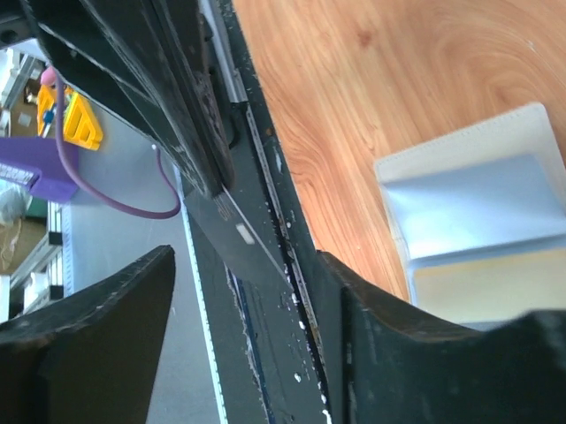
Point <363, 120> or the dark credit card at <240, 231>, farther from camera? -> dark credit card at <240, 231>
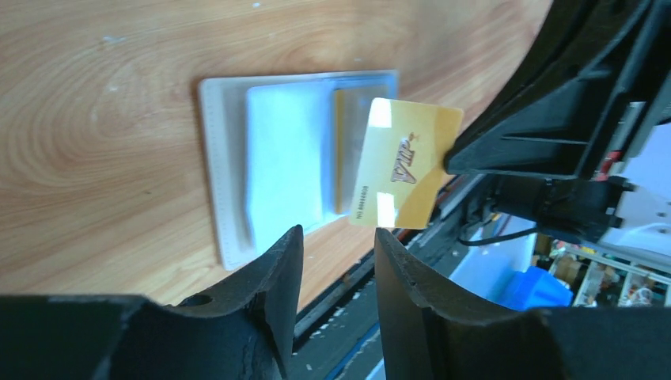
Point <447, 199> or point <648, 136>, farther from camera? -> point <447, 199>
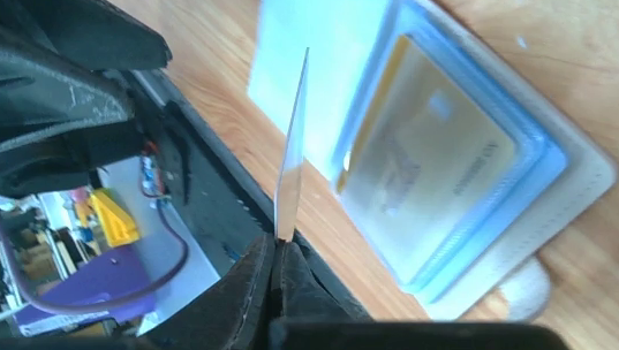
The holder at <443, 161> or point <151, 44>, farther from camera? -> point <151, 44>
